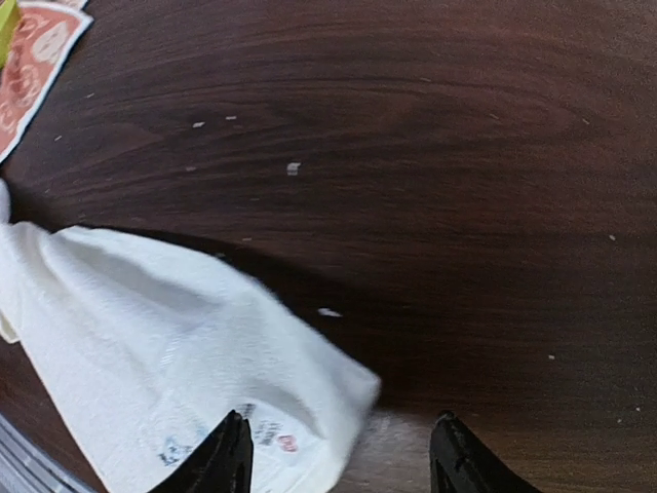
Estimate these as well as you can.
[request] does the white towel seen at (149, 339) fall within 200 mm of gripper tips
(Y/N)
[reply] Y.
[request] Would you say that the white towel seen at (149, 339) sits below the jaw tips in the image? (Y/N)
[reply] N.
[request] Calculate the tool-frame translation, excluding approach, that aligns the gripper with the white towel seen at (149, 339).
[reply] 97 mm left, 21 mm down.
